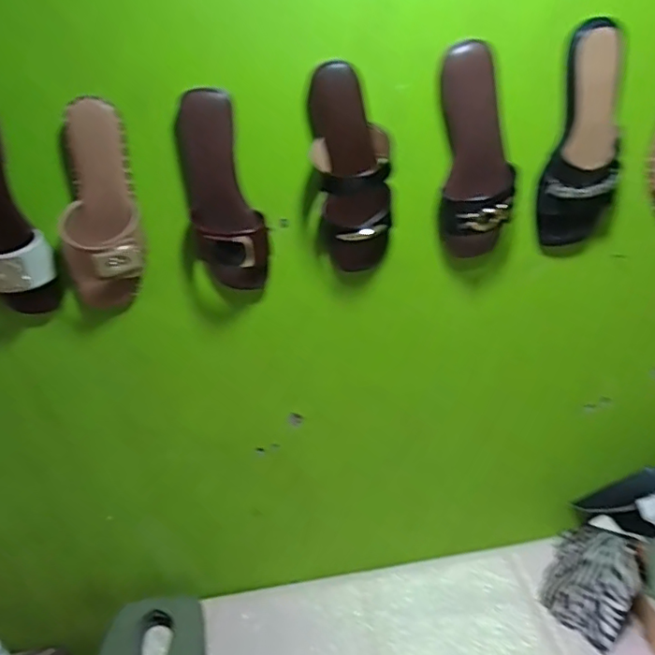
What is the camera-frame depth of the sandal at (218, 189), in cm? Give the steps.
Opposite edges: (203, 87), (240, 290)
True span across the line of sight ≈ 23.7 cm
Span in pixels = √((240 − 203)² + (290 − 87)²) = 206 px
Focal length ≈ 560 px
Depth = focal length × true span ÷ span in pixels = 560 × 23.7 ÷ 206 = 64.4 cm
